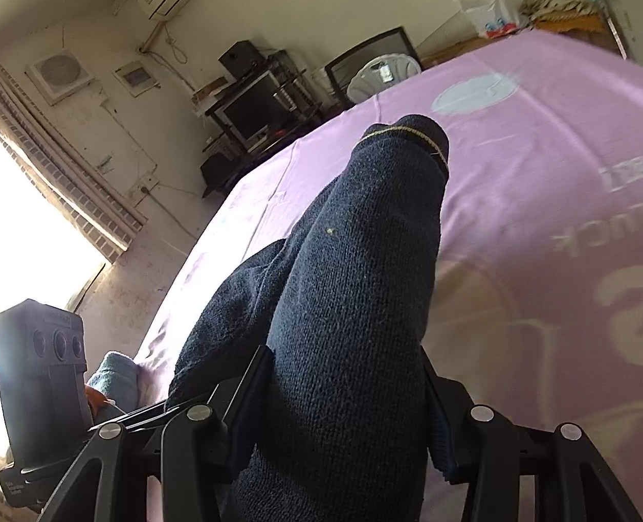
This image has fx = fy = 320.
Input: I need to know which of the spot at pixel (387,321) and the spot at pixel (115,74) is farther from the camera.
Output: the spot at pixel (115,74)
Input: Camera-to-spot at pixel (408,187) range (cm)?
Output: about 13.6 cm
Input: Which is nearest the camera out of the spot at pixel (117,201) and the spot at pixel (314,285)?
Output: the spot at pixel (314,285)
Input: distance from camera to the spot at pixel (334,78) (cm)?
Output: about 134.6 cm
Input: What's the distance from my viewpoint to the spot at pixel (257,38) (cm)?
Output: about 157.5 cm
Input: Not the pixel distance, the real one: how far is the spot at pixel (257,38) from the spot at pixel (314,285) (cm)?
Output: about 206.1 cm
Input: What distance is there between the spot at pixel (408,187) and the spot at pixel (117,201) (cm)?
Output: about 143.3 cm
